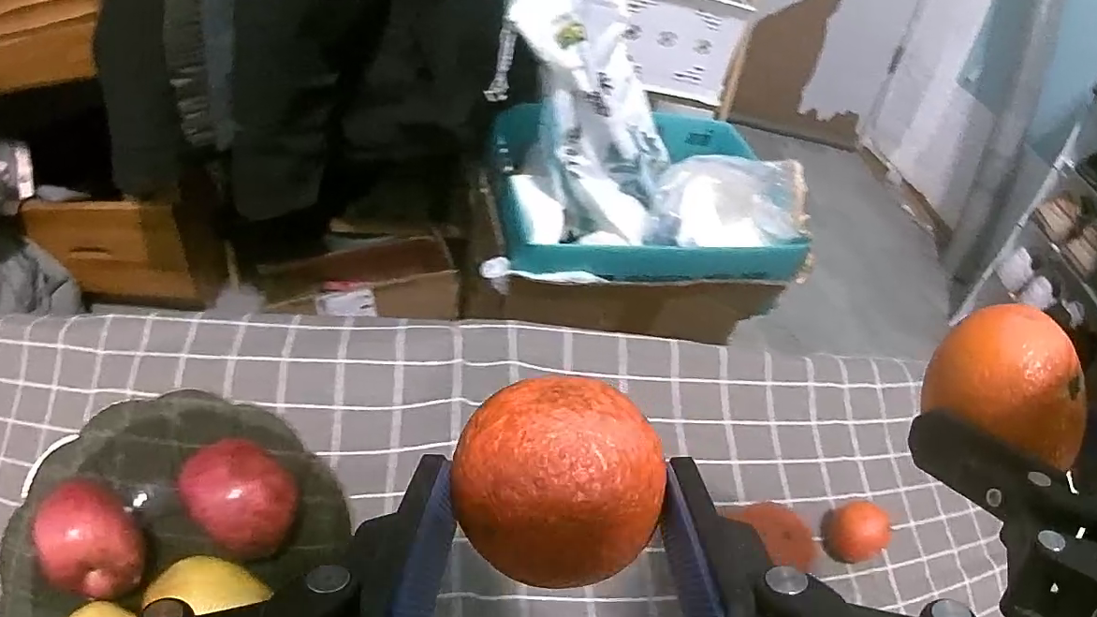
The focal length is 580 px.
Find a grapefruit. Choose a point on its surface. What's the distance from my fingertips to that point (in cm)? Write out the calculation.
Where the fingertips would meet: at (552, 470), depth ~ 13.1 cm
Grapefruit: at (559, 464), depth ~ 9.9 cm
Forward = object depth - fingertip depth = 9.9 - 13.1 = -3.2 cm
Right of the fingertips ~ 0.1 cm
Down from the fingertips ~ -0.9 cm
Straight-line distance = sqrt(forward**2 + right**2 + down**2) = sqrt((-3.2)**2 + 0.1**2 + (-0.9)**2) = 3.3 cm
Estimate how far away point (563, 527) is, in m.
0.096
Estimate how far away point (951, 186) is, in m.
1.476
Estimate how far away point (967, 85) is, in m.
1.331
